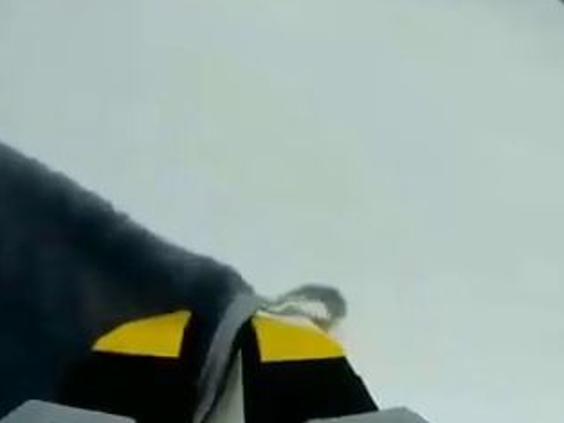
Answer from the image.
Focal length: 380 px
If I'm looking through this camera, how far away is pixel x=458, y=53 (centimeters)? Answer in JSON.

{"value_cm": 30.8}

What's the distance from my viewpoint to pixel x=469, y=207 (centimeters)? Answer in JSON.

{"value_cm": 19.5}

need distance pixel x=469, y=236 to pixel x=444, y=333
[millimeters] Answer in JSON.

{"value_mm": 57}

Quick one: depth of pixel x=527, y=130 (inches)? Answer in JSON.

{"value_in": 9.9}

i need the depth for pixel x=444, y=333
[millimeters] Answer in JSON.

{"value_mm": 150}

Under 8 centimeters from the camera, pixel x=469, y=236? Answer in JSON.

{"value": false}

